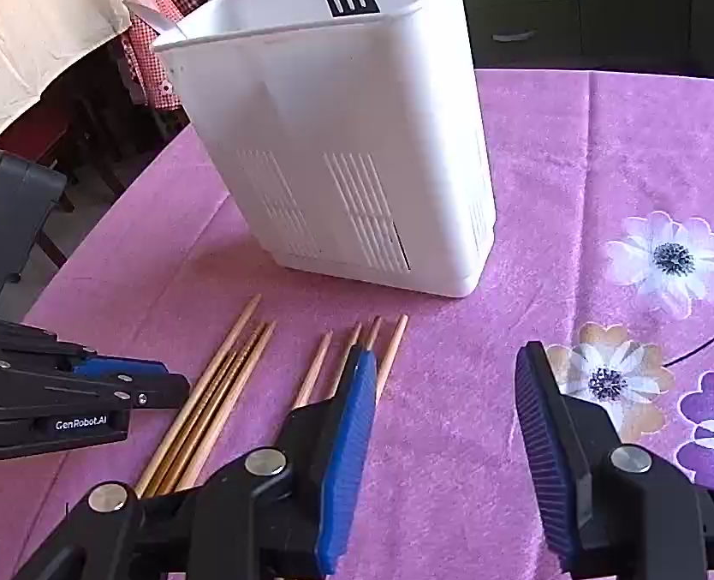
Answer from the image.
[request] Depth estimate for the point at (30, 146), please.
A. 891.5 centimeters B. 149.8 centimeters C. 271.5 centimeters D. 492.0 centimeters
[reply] B
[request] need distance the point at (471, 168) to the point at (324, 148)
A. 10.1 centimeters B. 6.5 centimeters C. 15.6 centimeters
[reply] B
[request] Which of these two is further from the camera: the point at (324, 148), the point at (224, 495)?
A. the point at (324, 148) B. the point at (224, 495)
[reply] A
